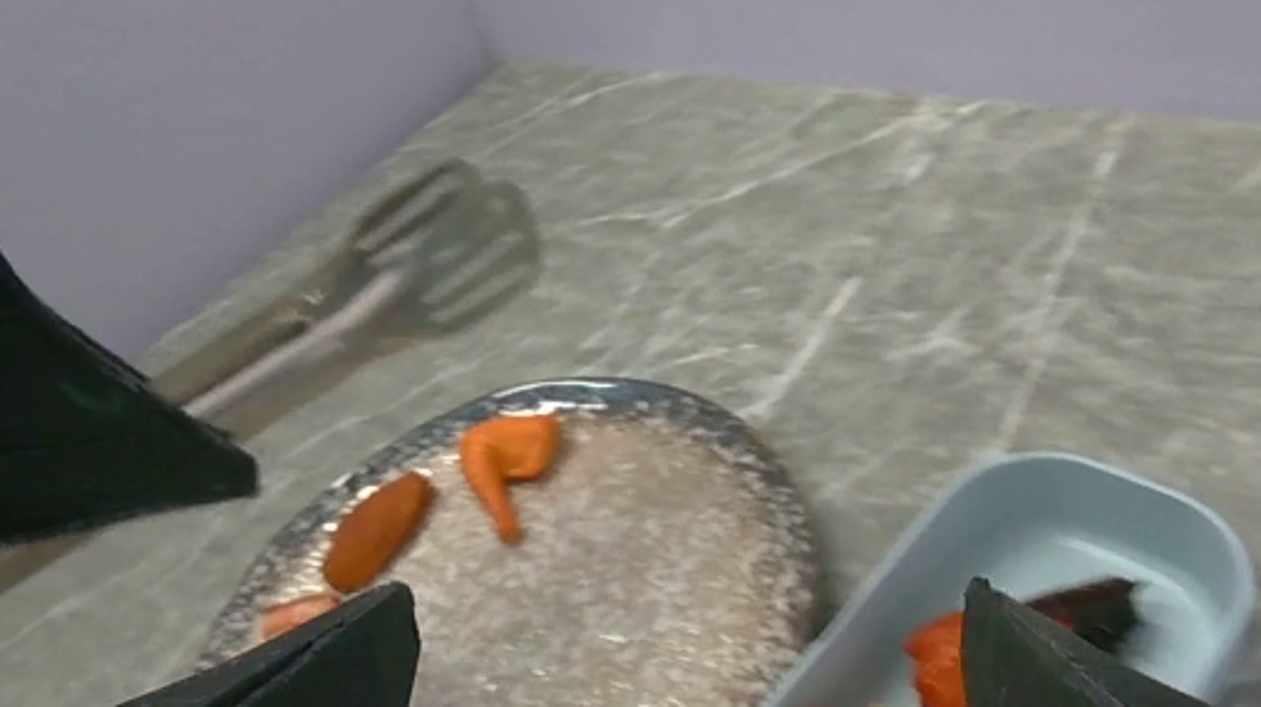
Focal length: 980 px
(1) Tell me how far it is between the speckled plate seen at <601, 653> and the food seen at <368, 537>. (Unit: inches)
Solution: 5.5 inches
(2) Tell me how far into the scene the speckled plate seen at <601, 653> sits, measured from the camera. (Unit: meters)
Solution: 0.381 meters
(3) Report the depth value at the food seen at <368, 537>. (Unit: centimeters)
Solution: 44.7 centimeters
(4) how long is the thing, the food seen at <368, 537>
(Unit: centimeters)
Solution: 6.3 centimeters
